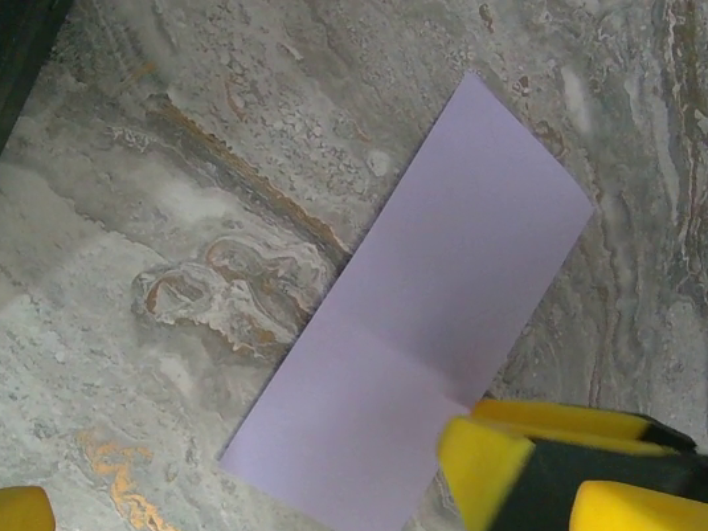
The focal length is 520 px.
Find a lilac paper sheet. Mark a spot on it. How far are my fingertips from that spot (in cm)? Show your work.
Where the fingertips would meet: at (308, 514), depth ≈ 9.3 cm
Lilac paper sheet: at (429, 307), depth ≈ 23.2 cm
Ahead = object depth - fingertip depth = 23.2 - 9.3 = 13.9 cm
Right of the fingertips ≈ 5.6 cm
Down from the fingertips ≈ -4.0 cm
Distance = √(ahead² + right² + down²) = √(13.9² + 5.6² + (-4.0)²) = 15.5 cm
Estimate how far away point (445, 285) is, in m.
0.233
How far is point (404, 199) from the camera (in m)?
0.219
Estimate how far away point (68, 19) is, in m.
0.162
